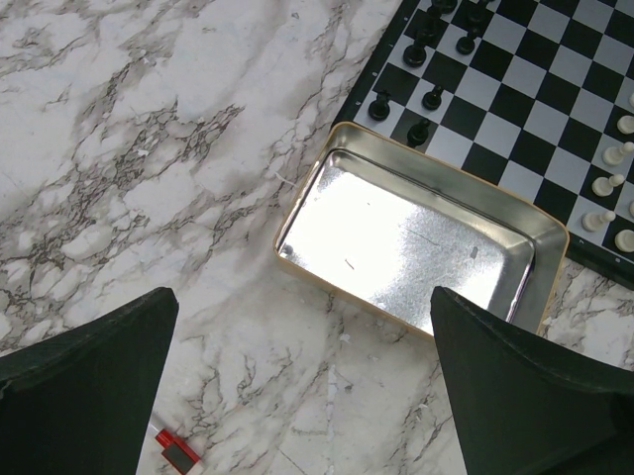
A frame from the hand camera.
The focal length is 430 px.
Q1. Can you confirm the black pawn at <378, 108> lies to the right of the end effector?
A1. Yes.

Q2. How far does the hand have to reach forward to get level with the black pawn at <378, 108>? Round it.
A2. 23 cm.

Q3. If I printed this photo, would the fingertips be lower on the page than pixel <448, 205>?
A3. Yes.

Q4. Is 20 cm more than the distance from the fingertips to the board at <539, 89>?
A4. No.

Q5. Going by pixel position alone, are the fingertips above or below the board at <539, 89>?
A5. Below.

